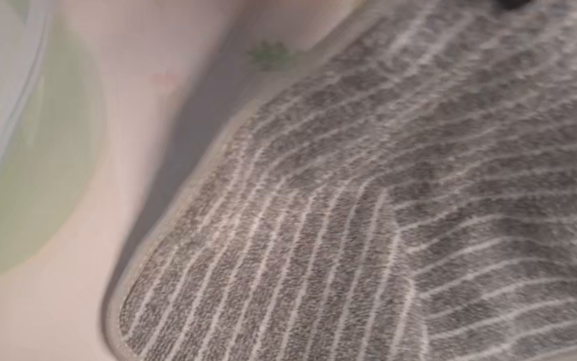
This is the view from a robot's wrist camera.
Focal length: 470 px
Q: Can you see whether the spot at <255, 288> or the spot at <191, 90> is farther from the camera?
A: spot at <191, 90>
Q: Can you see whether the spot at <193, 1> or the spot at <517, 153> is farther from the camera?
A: spot at <193, 1>
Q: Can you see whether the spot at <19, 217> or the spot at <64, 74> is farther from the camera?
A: spot at <64, 74>
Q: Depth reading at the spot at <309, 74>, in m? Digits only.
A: 0.21
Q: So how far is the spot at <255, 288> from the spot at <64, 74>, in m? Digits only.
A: 0.16
